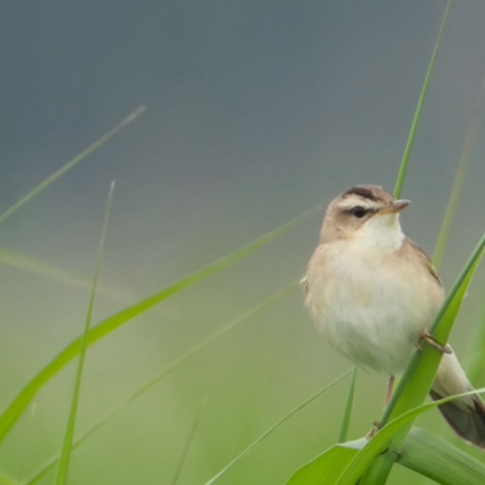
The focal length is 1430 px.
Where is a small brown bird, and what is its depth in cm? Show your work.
Location: (386, 301)
Opposite edges: (328, 206), (483, 448)
Size in the image = √((483 − 328)² + (448 − 206)²) = 287 px
Real size ≈ 10.8 cm
Depth = focal length × real size ÷ size in the image = 1430 × 10.8 ÷ 287 = 53.8 cm
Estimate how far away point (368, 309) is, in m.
0.523
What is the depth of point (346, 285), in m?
0.532
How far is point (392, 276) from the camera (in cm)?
52.9
